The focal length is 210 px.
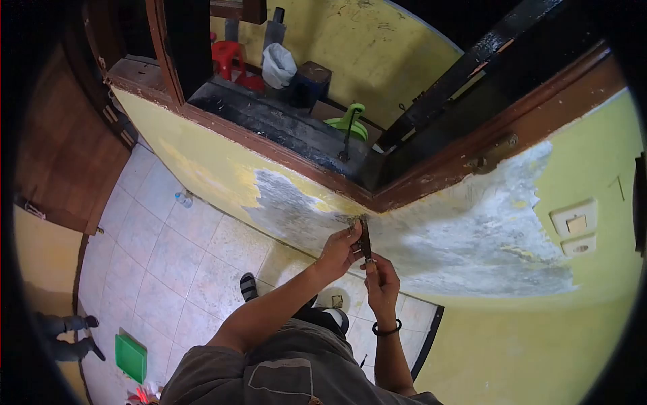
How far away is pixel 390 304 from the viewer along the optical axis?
36.4 centimetres

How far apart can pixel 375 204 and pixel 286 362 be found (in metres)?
0.315

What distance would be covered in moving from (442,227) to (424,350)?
5.698 feet

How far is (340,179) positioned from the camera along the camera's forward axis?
342 millimetres

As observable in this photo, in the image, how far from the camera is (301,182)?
389mm

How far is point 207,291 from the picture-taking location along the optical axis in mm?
1108

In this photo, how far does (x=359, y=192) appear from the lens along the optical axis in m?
0.352

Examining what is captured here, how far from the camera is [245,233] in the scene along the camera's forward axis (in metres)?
1.298

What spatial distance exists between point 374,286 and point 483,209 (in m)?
0.255

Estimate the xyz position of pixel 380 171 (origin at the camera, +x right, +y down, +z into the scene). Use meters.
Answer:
(0.086, -0.057, 0.360)

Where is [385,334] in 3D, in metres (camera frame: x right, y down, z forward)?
(0.114, 0.279, 0.368)

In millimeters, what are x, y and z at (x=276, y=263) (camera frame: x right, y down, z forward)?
(-375, 398, 1319)

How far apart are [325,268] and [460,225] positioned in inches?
10.36

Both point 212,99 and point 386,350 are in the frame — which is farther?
point 386,350

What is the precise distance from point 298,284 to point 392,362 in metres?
0.280

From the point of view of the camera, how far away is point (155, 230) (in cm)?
105.9

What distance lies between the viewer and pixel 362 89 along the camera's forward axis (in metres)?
1.544

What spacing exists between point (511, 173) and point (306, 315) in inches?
59.07

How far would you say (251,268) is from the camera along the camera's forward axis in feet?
4.067
